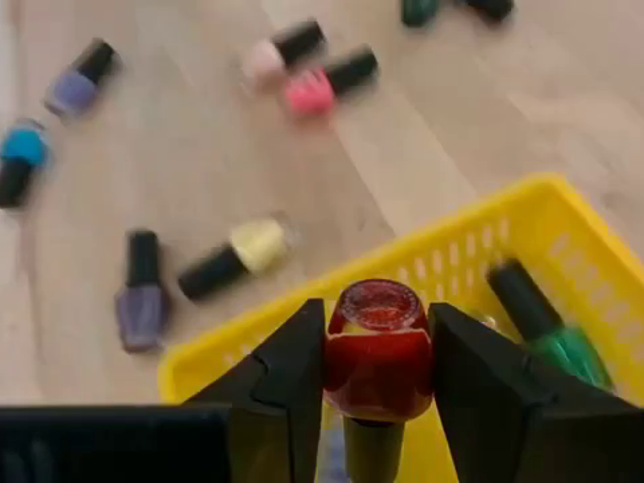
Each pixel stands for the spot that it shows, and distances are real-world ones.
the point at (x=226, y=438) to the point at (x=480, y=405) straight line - 5 centimetres
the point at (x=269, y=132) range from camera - 26 centimetres
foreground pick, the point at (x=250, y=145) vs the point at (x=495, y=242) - the point at (x=495, y=242)
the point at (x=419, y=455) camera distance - 16 centimetres
